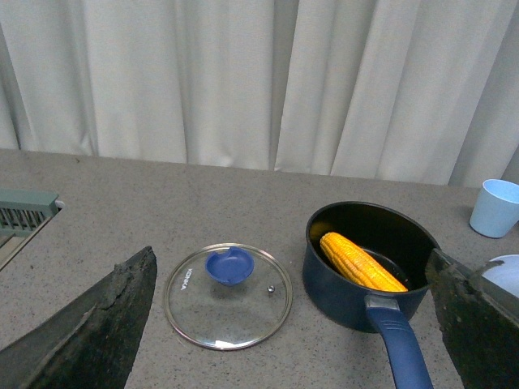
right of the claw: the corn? Yes
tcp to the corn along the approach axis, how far ~237 mm
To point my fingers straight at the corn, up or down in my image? Down
